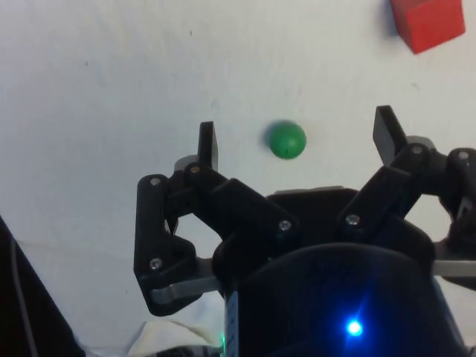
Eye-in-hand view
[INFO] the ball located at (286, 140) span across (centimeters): 4.1
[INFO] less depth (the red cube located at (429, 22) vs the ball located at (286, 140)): red cube
